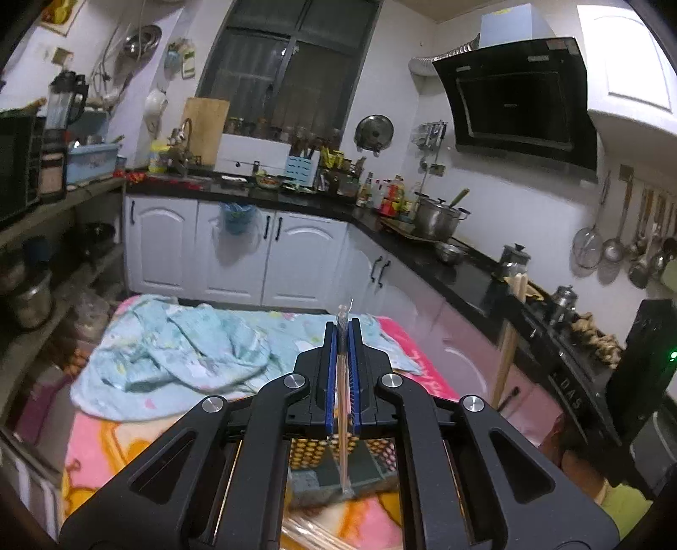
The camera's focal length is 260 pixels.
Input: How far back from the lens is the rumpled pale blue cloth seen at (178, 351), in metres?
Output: 0.407
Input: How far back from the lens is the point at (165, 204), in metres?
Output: 1.078
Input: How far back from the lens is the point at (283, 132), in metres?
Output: 1.667
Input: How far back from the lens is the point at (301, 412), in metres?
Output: 0.065
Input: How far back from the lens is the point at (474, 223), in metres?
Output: 1.287
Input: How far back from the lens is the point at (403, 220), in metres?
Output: 1.525
